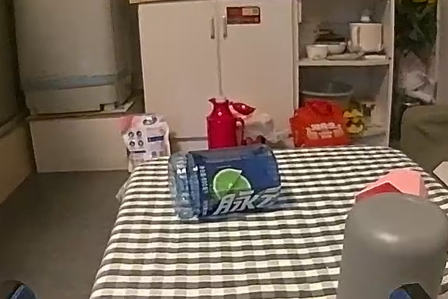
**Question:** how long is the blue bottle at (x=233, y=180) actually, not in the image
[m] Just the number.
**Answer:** 0.113

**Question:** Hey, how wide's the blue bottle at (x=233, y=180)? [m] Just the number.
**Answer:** 0.071

